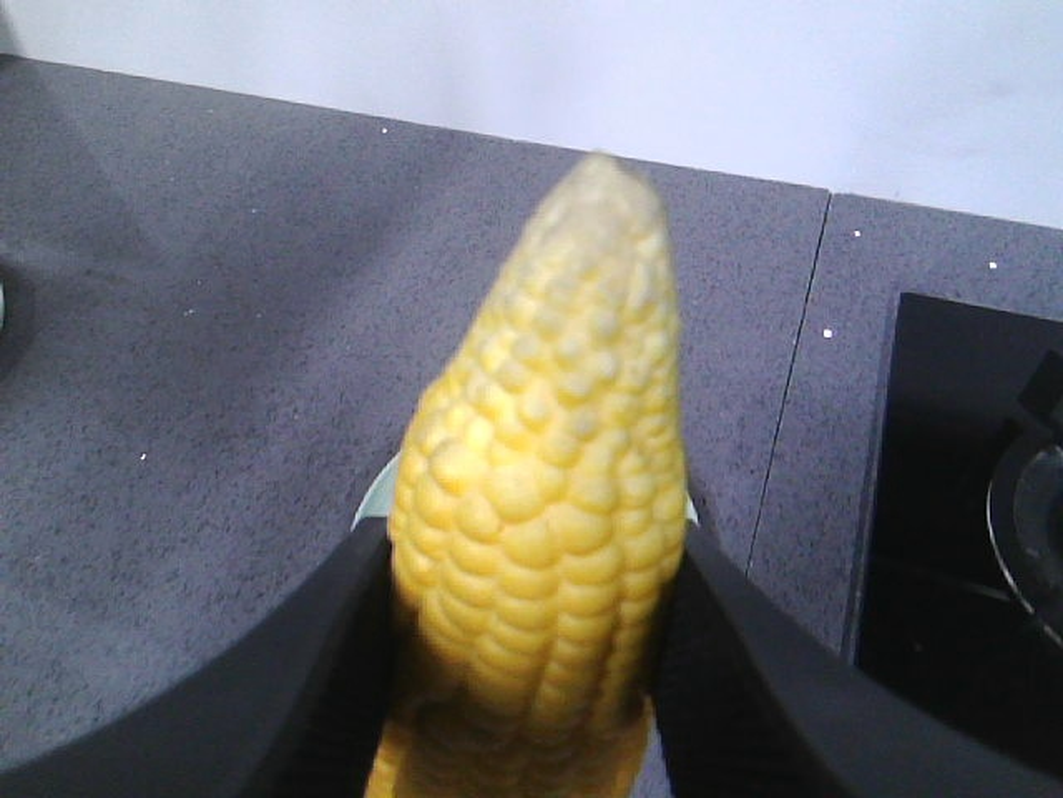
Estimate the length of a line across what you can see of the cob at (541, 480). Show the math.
Physical size ≈ 3.6 cm
Edges: (400, 469), (684, 493)
Size in pixels = √((684 − 400)² + (493 − 469)²) = 285 px
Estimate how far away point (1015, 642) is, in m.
0.426
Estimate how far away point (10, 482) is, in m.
0.533
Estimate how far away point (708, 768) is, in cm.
8.9
